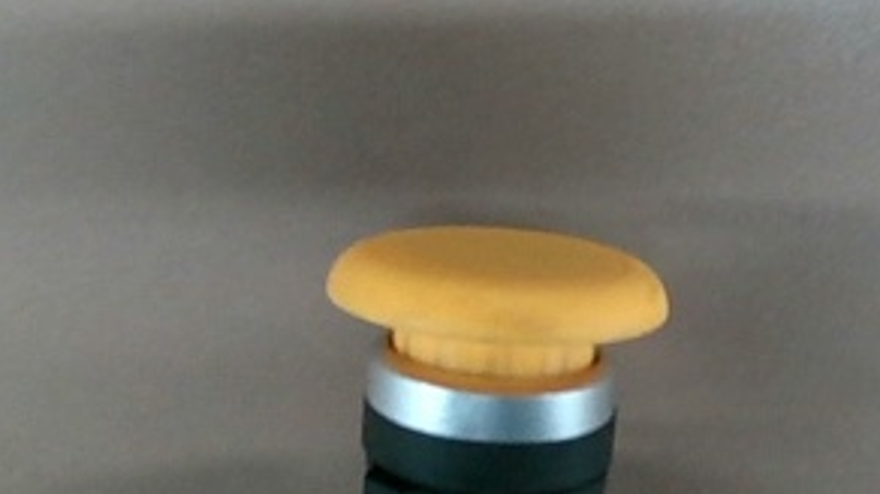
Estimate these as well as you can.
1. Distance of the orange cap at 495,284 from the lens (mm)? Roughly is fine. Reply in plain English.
131 mm from the camera.
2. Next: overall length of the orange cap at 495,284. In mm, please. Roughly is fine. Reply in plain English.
It measures roughly 41 mm.
